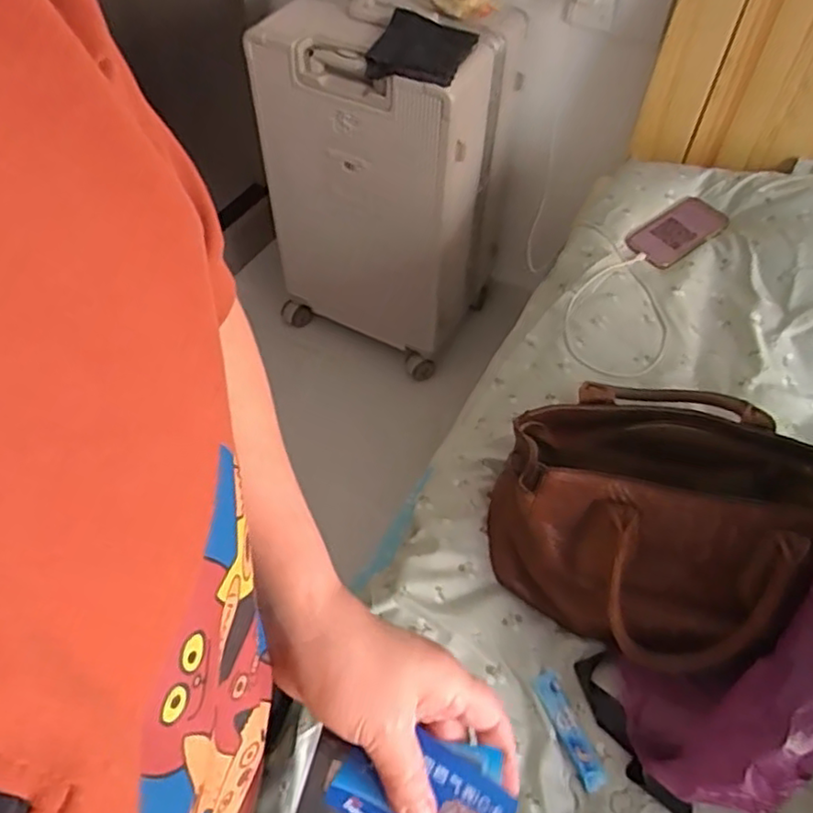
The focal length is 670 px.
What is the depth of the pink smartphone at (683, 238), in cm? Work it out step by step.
Opposite edges: (636, 255), (712, 206)
Actual size across the line of sight: about 14.5 cm
Size in pixels = sqrt((712 - 636)^2 + (255 - 206)^2) = 90 px
Depth = focal length * actual size / size in pixels = 670 * 14.5 / 90 = 107.9 cm
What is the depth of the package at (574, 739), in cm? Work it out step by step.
Opposite edges: (539, 673), (600, 789)
Actual size across the line of sight: about 12.4 cm
Size in pixels = sqrt((600 - 539)^2 + (789 - 673)^2) = 131 px
Depth = focal length * actual size / size in pixels = 670 * 12.4 / 131 = 63.4 cm
